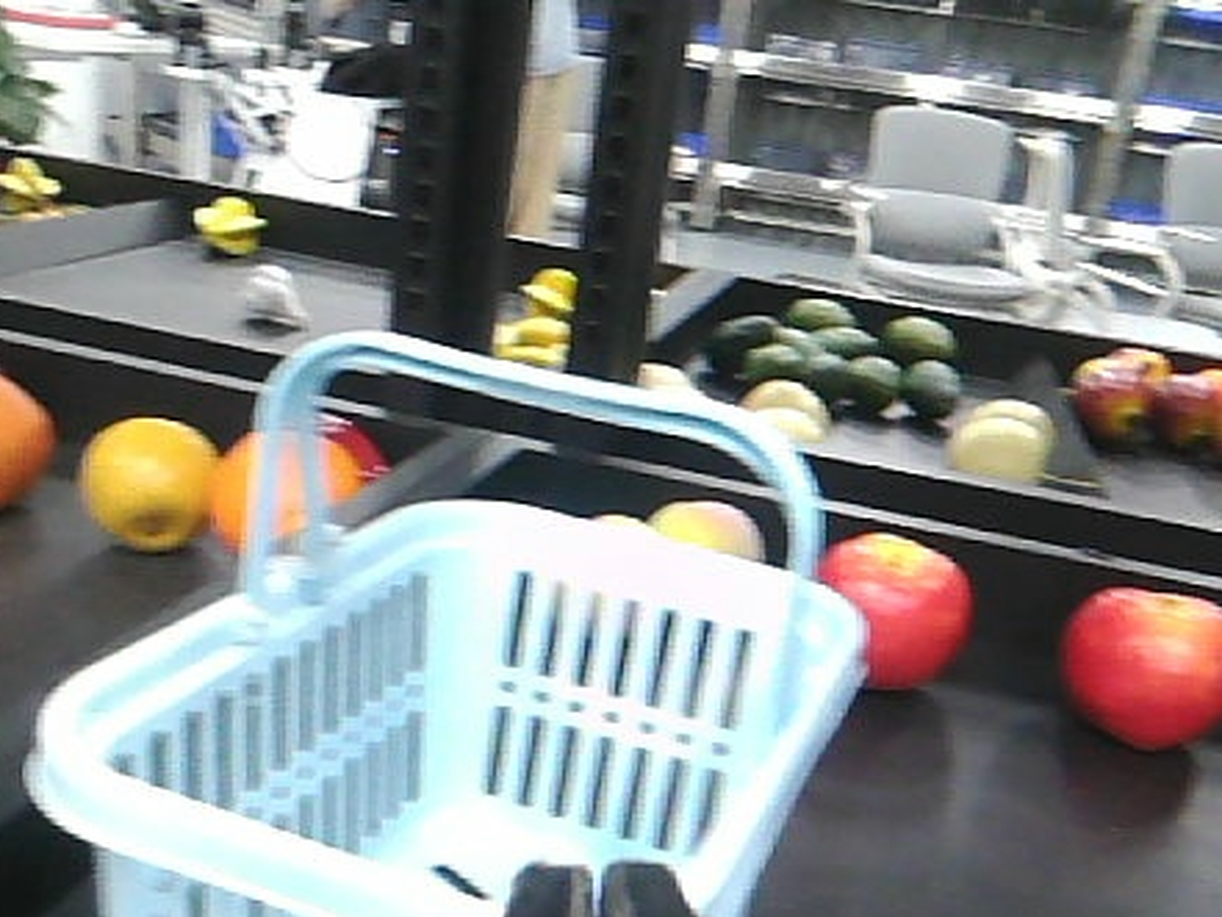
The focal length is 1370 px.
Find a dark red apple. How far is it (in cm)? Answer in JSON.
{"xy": [1184, 403], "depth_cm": 142.7}
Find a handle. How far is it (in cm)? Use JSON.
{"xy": [289, 400], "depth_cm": 43.5}
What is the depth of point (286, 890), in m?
0.336
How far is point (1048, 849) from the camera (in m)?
0.687
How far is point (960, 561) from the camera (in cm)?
90.2
